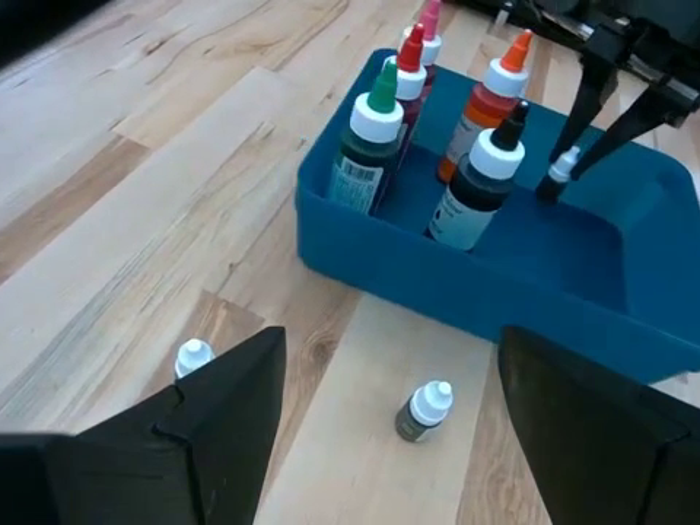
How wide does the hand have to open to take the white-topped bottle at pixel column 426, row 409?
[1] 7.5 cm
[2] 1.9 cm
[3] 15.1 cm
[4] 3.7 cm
[2] 1.9 cm
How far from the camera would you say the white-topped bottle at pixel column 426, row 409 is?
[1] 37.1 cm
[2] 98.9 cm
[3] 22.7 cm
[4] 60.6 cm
[3] 22.7 cm
